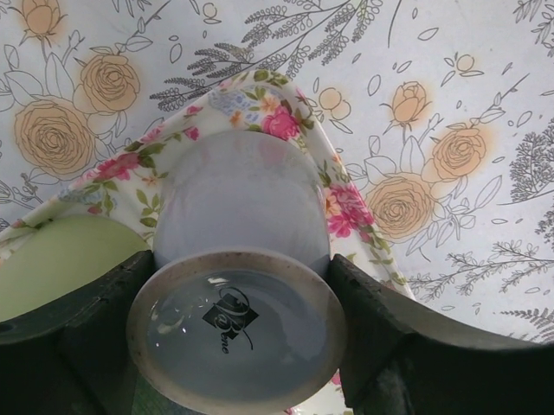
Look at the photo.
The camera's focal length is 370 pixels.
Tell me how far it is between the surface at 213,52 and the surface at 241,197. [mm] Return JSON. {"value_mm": 83}
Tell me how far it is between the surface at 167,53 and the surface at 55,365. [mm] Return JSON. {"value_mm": 143}
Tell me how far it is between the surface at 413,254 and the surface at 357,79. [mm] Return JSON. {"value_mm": 106}
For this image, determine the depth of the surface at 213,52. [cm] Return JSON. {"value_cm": 16.7}
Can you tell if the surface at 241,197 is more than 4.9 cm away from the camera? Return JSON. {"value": true}
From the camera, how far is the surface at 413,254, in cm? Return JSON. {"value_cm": 22.2}
